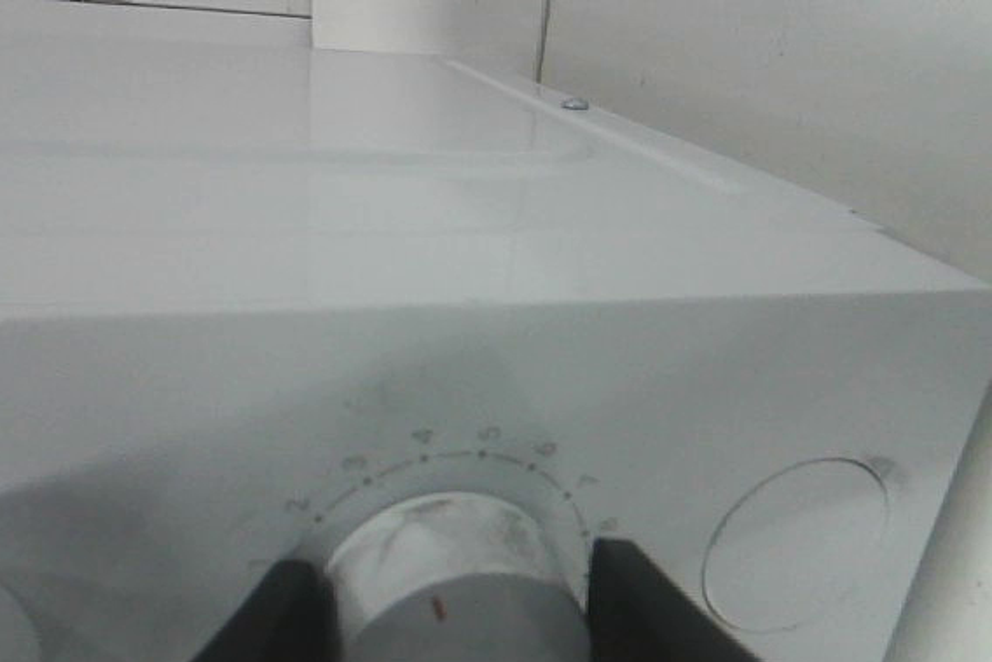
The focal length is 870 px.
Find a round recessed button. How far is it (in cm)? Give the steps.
Pixel: (795, 542)
Edge pixels: (747, 632), (841, 459)
Apparent size = √((841 - 747)² + (632 - 459)²) = 197 px
Real size ≈ 3.4 cm
Distance = focal length × real size / apparent size = 870 × 3.4 / 197 = 15.0 cm
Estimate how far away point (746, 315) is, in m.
0.12
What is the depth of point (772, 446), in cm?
13.3
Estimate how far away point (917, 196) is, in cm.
17.7
